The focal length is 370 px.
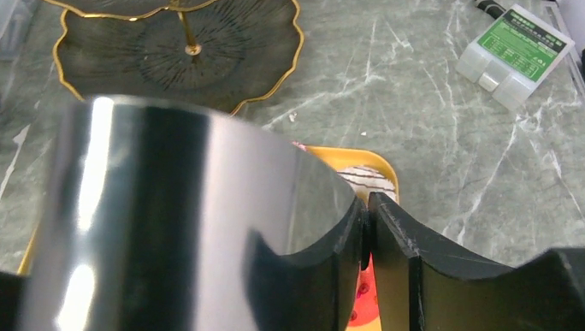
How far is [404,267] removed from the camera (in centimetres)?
7.9

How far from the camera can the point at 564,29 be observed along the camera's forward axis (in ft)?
1.54

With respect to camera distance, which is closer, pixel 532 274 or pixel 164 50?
pixel 532 274

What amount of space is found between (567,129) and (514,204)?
0.12m

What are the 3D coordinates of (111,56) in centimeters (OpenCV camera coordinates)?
(-19.0, -11.6, 40.3)

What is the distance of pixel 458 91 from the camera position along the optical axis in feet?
1.34

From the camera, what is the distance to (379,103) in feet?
1.31

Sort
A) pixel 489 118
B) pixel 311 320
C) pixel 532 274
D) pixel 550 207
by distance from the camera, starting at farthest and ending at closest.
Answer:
pixel 489 118 > pixel 550 207 > pixel 311 320 > pixel 532 274

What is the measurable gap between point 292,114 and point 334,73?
0.243ft

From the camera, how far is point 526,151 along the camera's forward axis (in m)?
0.38

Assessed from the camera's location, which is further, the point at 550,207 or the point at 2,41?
the point at 2,41

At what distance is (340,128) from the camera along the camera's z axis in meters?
0.39

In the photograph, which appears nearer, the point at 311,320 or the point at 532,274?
the point at 532,274

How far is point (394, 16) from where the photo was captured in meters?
0.46

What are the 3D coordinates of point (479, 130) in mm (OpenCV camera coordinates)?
(204, -38, 388)

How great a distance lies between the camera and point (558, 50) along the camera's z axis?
384 mm

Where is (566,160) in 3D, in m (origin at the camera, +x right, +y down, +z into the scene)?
(0.295, -0.005, 0.373)

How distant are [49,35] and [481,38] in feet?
1.59

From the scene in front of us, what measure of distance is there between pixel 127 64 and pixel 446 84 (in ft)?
1.16

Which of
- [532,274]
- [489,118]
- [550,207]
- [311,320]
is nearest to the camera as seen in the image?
[532,274]

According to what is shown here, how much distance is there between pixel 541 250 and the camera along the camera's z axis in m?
0.33

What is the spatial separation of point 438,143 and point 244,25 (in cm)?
25.6

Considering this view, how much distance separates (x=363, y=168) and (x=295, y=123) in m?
0.09
